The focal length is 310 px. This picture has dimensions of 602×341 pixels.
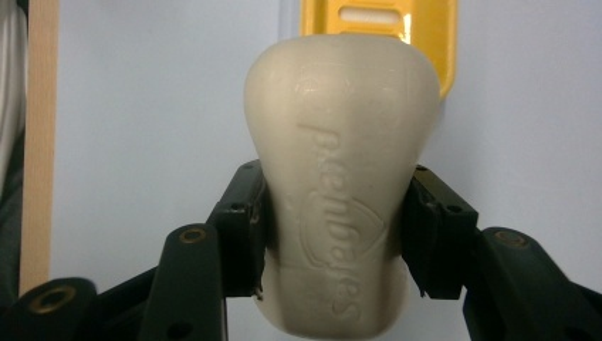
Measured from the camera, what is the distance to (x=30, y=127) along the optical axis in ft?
0.72

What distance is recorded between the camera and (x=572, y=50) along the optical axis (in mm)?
223

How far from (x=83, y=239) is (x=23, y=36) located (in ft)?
0.51

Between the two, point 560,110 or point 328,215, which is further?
point 560,110

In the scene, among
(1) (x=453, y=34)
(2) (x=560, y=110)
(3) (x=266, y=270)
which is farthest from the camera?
(2) (x=560, y=110)

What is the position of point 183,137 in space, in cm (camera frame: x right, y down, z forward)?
(-7.8, -2.2, 20.7)

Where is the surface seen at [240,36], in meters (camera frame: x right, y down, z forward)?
(-0.040, -0.091, 0.208)

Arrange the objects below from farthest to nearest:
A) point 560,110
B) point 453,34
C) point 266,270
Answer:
point 560,110, point 453,34, point 266,270

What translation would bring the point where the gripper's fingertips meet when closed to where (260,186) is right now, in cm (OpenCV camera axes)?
(-2.0, -0.2, -2.8)

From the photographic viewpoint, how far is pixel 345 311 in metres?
0.08

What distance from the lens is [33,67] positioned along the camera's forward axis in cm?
21.9

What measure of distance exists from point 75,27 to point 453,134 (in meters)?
0.27

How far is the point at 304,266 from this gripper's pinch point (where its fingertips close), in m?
0.04

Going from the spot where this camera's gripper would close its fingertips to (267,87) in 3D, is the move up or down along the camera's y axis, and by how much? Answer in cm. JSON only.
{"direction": "up", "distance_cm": 2.5}

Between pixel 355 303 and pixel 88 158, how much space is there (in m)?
0.20

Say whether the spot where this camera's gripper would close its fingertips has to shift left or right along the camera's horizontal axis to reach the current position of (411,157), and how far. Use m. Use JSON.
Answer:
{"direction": "right", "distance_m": 0.019}

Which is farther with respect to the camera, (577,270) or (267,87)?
(577,270)

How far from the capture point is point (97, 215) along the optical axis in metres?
0.20

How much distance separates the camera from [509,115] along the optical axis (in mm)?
221

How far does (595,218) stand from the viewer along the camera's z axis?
8.86 inches

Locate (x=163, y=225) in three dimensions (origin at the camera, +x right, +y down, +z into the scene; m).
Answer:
(-0.091, 0.037, 0.206)

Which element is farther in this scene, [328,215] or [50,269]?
[50,269]

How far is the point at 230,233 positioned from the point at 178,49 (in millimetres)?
178

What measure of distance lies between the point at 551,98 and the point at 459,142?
7.7cm

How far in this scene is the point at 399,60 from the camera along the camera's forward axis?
0.212ft

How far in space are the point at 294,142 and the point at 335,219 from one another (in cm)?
2.3

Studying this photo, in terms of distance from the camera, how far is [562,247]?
22.4 cm
